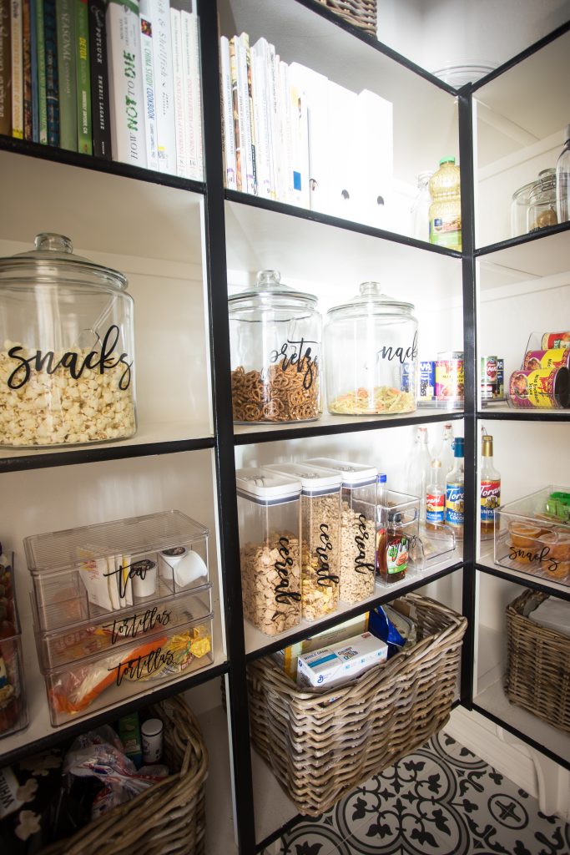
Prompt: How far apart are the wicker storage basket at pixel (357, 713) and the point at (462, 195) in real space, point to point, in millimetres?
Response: 1045

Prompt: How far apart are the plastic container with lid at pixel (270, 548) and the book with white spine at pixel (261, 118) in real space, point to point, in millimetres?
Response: 699

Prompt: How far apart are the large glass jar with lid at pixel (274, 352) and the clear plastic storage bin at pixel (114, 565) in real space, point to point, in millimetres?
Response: 436

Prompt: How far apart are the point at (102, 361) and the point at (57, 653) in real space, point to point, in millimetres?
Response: 396

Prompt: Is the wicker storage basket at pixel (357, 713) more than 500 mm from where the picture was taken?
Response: yep

